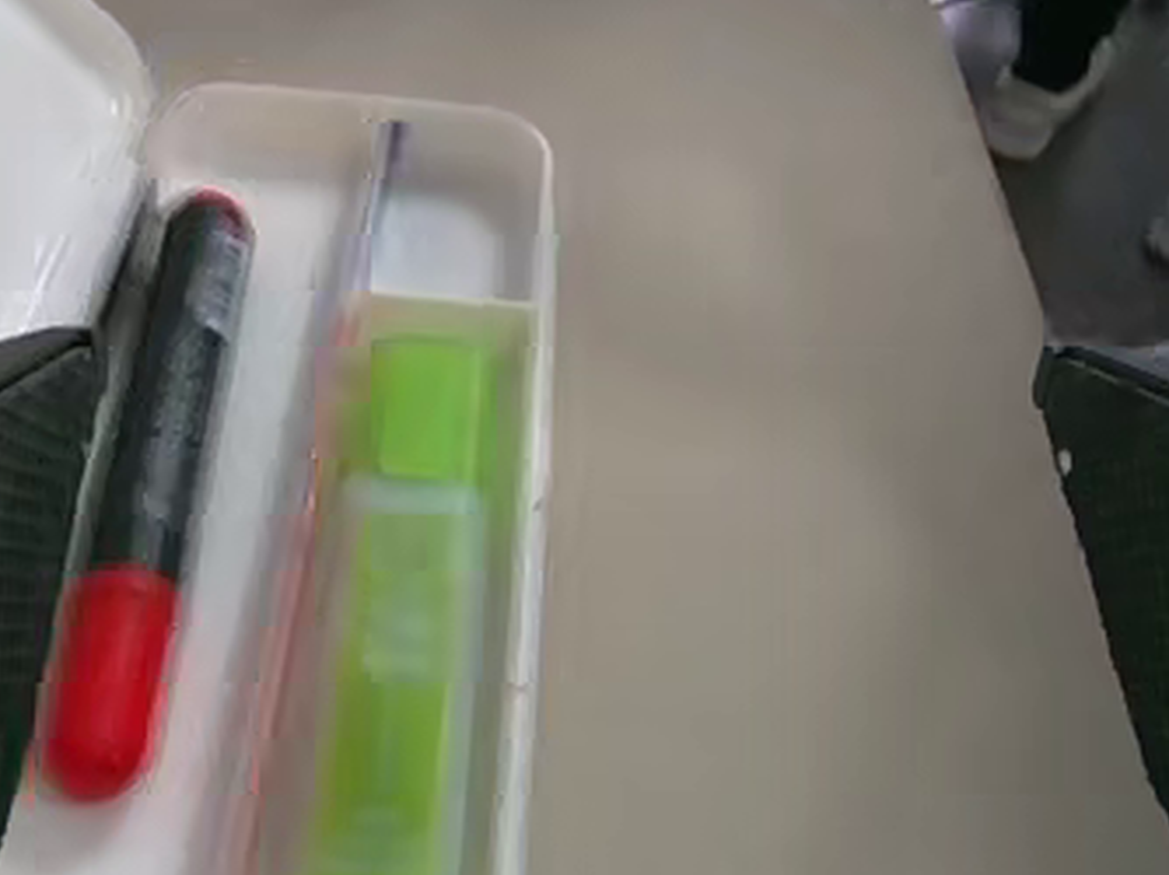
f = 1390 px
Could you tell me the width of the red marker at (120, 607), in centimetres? Roughly 1.5 centimetres.
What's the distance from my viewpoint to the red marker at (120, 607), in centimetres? Roughly 21.0 centimetres from the viewpoint.
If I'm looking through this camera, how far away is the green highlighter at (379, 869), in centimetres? Looks like 19.3 centimetres.
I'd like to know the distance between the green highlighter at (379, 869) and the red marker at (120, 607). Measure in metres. I get 0.055 metres.
